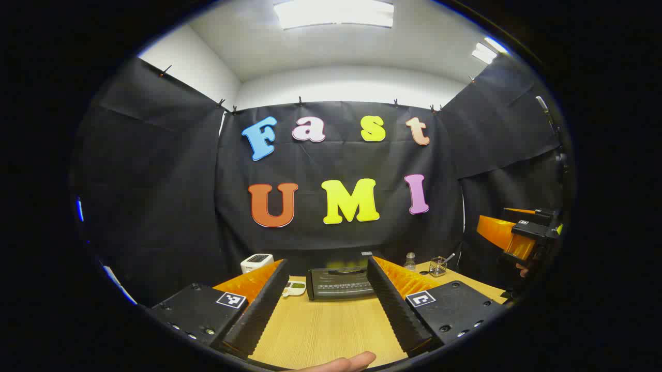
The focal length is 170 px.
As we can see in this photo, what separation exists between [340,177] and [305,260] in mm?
588

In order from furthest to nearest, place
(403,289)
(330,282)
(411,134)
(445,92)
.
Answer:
(445,92) > (411,134) > (330,282) > (403,289)

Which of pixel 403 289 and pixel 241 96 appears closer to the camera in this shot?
pixel 403 289

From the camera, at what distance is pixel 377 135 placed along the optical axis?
1.055 metres

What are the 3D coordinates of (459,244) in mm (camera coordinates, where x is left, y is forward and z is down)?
(-970, 885, 466)

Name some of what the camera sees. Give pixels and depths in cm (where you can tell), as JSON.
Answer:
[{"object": "small white dish", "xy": [295, 288], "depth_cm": 62.8}, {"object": "white toaster", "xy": [256, 263], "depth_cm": 63.4}, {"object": "electric oven", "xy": [338, 283], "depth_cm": 53.4}, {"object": "glass jar", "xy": [438, 266]}]

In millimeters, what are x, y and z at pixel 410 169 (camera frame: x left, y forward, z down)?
(-546, 1003, -148)

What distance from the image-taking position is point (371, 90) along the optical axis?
5.213ft

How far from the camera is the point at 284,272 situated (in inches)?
4.98

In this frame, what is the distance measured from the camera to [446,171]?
96.7cm

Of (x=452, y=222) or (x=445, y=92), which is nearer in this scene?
(x=452, y=222)

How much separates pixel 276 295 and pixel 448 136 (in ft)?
4.648

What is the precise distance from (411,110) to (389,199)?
2.840 ft

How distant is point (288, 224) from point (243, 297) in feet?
2.846

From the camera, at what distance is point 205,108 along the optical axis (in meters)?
0.698

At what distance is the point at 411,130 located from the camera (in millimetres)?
1044

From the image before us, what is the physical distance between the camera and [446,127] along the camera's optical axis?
0.986m

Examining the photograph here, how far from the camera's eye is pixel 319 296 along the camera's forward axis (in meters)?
0.518
